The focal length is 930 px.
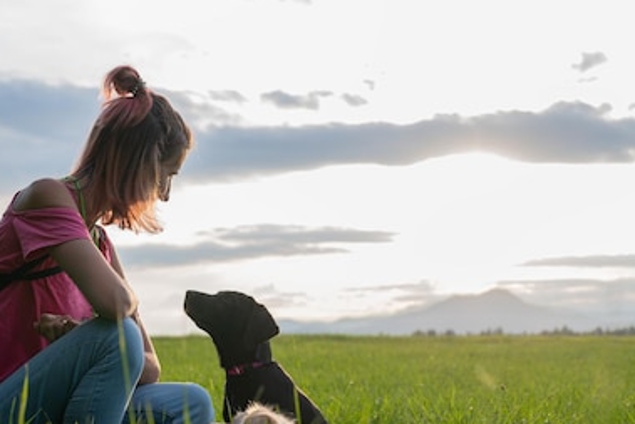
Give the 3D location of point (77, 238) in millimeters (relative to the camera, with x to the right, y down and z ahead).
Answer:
(-965, 108, 3721)

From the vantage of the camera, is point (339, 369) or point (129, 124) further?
point (339, 369)

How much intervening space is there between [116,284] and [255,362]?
2.33 metres

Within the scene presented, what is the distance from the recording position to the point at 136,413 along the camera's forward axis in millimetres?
4348

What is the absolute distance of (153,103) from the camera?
4.29 m

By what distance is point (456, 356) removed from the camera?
17536mm

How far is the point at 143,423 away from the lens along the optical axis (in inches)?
172

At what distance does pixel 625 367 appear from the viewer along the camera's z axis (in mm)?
13696

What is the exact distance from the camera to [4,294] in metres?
3.86

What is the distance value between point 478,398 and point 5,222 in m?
5.12

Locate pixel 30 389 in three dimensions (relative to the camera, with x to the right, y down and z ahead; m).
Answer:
(-1.13, 0.70, 3.65)

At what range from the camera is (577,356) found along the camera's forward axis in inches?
703

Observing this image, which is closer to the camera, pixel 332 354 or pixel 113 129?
pixel 113 129

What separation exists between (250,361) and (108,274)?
2.35 meters

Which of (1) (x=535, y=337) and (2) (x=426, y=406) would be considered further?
(1) (x=535, y=337)

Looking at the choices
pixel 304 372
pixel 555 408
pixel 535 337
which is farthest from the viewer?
pixel 535 337

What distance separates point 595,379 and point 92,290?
8696mm

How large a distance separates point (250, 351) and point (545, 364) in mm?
9822

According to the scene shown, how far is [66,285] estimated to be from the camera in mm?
4025

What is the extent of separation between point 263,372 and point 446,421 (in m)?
1.25

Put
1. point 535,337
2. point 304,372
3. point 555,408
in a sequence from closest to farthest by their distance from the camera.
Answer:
1. point 555,408
2. point 304,372
3. point 535,337

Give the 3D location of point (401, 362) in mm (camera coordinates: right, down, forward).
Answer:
(1310, 2364, 14570)

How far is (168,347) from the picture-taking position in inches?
725
